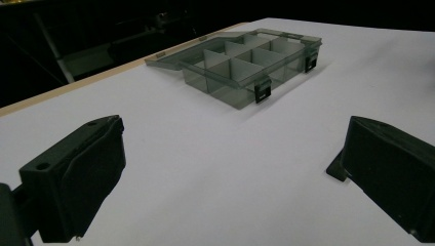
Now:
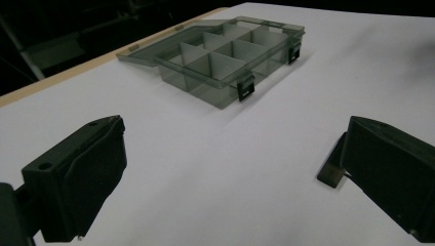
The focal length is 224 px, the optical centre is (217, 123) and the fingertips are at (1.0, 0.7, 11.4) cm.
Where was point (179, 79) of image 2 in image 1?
[201, 82]
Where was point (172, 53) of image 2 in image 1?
[196, 59]
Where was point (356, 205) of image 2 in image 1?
[363, 198]
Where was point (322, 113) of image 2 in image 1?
[335, 116]
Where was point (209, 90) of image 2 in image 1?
[229, 92]
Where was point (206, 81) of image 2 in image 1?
[226, 83]
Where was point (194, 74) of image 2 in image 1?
[215, 76]
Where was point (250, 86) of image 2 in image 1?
[267, 89]
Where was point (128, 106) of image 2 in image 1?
[150, 106]
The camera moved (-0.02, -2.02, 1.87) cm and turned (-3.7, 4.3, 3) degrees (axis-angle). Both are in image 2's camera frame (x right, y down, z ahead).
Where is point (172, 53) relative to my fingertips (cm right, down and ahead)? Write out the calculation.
Match in image 1: (196, 59)
Lens distortion: small
Without the rotation = (196, 59) rotated by (3.7, -4.3, -3) degrees = (174, 44)
Parallax in y = 44 - 53 = -9 px, too small to triangulate
Estimated depth ~ 33.4 cm
Right of the camera = (x - centre x) * depth / focal length = (172 - 217) * 33.4 / 224 = -6.7 cm
Down from the camera = (y - centre y) * depth / focal length = (53 - 123) * 33.4 / 224 = -10.4 cm
From the fingertips = (right, down, depth) - fingertips = (-6.7, -10.4, 33.4) - (1.0, 0.7, 11.4) = (-7.7, -11.1, 22.0) cm
Between the fingers? no
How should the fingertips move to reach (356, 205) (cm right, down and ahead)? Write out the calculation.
Match in image 1: (363, 198)
Lens distortion: small
Without the rotation = (363, 198) rotated by (3.7, -4.3, -3) degrees = (341, 173)
Parallax in y = 173 - 205 = -32 px
Pixels from centre = 173 - 123 = 50 px
Depth = (focal length * move down - pixels from centre * move ahead) / parallax = (224 * (-2.02) - 50 * 1.87) / (-32) = (-452.48 - 93.5) / (-32) = -545.98 / (-32) = 17.1 cm
Right of the camera ~ 10.8 cm
Down from the camera ~ 6.4 cm
From the fingertips = (right, down, depth) - fingertips = (10.8, 6.4, 17.1) - (1.0, 0.7, 11.4) = (9.8, 5.7, 5.7) cm
Between the fingers? no
